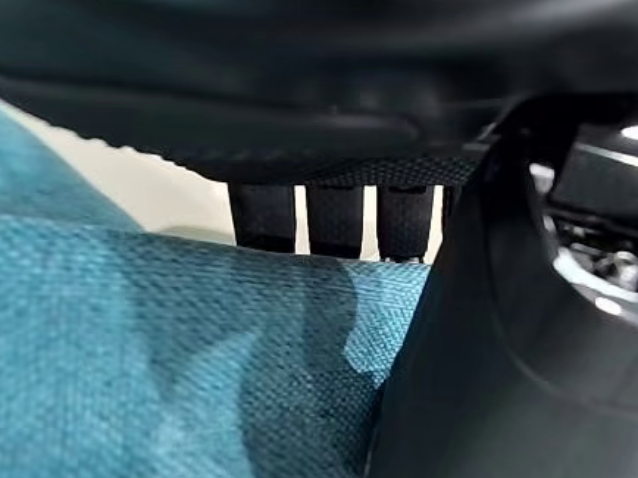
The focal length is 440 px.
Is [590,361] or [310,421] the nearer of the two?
[590,361]

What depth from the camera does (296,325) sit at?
0.097 meters

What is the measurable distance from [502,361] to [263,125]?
0.054 m

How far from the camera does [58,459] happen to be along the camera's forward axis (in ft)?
0.319

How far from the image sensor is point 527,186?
67 mm

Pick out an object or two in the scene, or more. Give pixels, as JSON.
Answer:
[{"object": "teal cushion", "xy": [83, 394]}]

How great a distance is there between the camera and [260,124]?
0.233ft

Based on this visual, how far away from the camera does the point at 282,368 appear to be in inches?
3.75

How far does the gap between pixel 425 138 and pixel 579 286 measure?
0.108ft

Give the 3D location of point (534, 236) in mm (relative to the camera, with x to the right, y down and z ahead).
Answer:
(33, 0, 64)

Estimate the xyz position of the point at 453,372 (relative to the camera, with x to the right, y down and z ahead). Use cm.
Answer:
(2.5, 2.5, 8.1)

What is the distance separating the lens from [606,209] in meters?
0.064

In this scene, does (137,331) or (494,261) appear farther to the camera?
(137,331)

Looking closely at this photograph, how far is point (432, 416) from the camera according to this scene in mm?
87

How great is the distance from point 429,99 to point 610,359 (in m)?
0.045

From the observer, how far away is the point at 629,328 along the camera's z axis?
0.056 m

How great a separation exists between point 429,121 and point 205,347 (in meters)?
0.065
